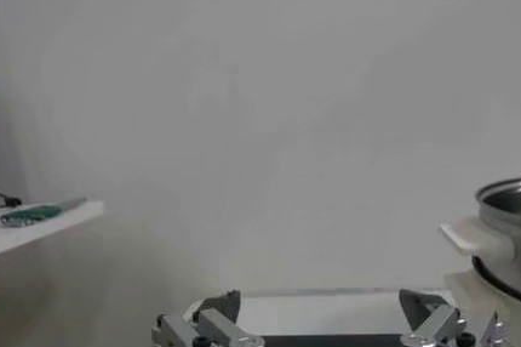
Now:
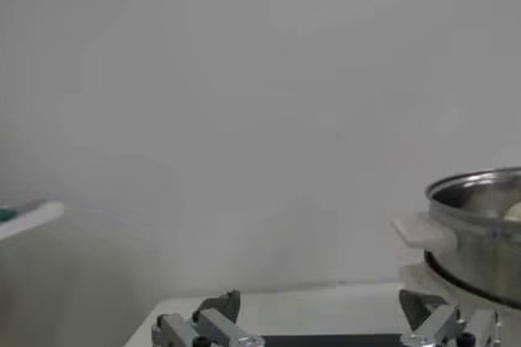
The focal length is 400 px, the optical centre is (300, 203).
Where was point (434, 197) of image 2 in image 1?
[485, 201]
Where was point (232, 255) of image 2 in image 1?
[266, 256]
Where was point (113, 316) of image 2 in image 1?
[148, 313]
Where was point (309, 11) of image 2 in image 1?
[350, 9]
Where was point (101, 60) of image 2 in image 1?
[142, 61]
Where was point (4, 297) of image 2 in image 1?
[46, 292]
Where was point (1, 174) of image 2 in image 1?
[47, 172]
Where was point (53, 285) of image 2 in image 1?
[93, 281]
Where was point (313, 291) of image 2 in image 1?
[348, 296]
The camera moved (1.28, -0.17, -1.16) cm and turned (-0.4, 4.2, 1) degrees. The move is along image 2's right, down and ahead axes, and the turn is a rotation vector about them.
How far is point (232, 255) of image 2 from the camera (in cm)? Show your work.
Match in image 1: (266, 256)
Lens distortion: small
With the camera's turn undone = (266, 256) rotated by (0.4, -4.2, -1) degrees = (237, 254)
Parallax in x = 237 - 232 = 5 px, too small to triangulate
Depth ≈ 74.3 cm
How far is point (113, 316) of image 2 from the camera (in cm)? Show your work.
Match in image 1: (148, 313)
Lens distortion: small
With the camera's turn undone = (148, 313) rotated by (0.4, -4.2, -1) degrees = (116, 316)
Parallax in x = 116 - 113 = 3 px, too small to triangulate
Depth ≈ 77.7 cm
